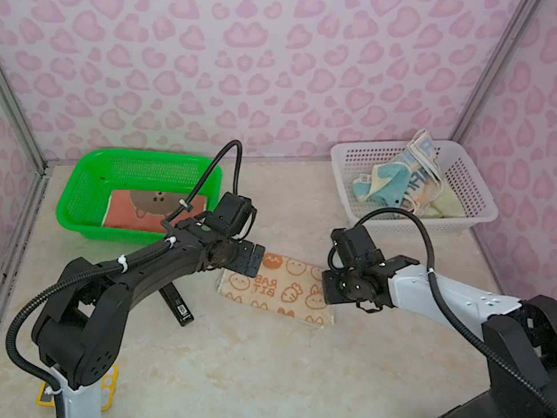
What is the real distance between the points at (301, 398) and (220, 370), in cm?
16.6
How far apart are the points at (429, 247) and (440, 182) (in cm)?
48.4
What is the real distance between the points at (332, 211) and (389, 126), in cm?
29.9
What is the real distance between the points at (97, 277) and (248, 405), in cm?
46.6
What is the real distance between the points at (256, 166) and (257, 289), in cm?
40.7
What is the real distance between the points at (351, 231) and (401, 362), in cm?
32.7
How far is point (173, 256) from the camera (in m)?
0.60
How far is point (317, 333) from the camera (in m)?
0.91
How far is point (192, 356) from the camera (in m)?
0.88
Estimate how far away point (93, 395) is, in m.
0.58
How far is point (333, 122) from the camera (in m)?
1.17
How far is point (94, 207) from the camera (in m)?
1.12
